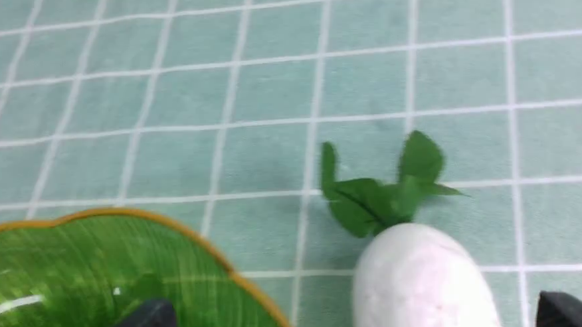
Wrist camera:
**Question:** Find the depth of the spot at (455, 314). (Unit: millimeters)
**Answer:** 185 mm

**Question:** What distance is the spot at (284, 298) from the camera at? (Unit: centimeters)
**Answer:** 25.8 cm

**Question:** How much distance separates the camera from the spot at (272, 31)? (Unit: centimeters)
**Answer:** 33.1 cm

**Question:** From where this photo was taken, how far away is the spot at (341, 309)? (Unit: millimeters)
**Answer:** 248 mm

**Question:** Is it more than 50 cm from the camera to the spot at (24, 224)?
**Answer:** nope

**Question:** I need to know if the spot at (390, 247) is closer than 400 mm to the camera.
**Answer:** yep

